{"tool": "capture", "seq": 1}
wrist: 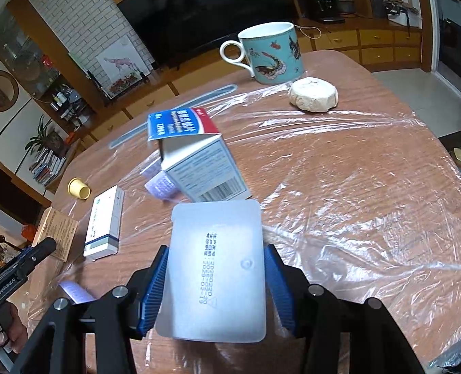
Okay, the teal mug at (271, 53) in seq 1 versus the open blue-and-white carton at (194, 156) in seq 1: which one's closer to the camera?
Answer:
the open blue-and-white carton
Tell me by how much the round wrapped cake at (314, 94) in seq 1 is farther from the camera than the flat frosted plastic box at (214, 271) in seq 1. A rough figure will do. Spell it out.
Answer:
four inches
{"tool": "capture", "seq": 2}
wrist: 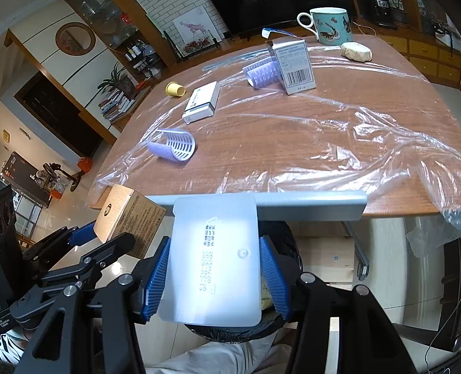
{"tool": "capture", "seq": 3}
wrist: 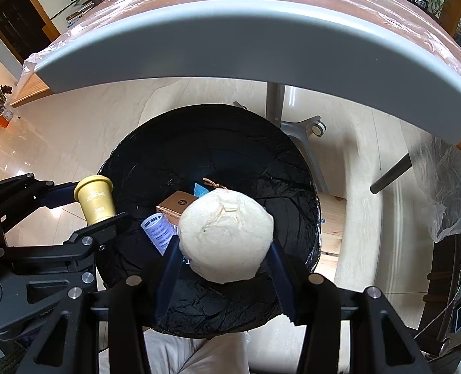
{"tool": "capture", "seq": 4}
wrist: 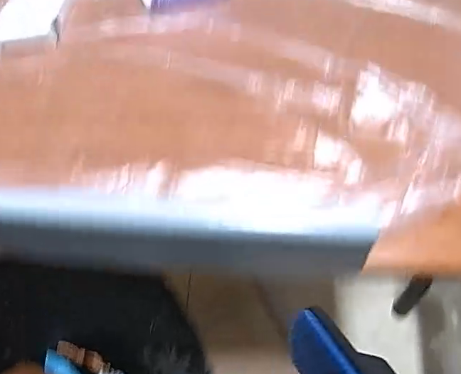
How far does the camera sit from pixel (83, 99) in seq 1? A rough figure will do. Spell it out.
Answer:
sixty-four inches
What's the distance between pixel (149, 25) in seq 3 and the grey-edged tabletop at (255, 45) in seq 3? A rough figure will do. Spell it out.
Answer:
two inches
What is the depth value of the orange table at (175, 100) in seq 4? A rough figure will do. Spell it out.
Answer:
ten inches
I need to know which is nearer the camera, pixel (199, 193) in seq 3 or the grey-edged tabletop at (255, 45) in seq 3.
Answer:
the grey-edged tabletop at (255, 45) in seq 3
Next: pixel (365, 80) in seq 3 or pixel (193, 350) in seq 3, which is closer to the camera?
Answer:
pixel (365, 80) in seq 3
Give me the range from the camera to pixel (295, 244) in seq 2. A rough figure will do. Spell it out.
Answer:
ten inches
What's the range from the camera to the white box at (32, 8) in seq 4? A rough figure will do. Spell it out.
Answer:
thirteen inches
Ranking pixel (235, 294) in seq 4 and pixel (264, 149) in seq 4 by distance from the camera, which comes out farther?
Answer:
pixel (235, 294) in seq 4
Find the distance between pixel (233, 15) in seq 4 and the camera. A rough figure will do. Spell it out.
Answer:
thirteen inches
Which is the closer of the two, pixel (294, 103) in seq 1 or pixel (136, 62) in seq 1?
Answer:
pixel (294, 103) in seq 1
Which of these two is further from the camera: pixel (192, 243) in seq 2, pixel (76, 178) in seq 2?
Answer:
pixel (76, 178) in seq 2
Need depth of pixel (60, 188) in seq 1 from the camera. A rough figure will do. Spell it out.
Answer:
fifteen inches
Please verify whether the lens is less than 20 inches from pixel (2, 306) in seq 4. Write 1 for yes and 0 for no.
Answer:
1
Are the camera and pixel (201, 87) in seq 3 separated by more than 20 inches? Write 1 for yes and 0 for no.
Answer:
1
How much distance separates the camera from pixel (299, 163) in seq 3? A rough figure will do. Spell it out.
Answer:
seven inches
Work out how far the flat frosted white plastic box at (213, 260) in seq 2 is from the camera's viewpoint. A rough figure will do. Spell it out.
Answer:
four inches
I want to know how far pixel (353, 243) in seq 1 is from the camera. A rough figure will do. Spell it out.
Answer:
five inches
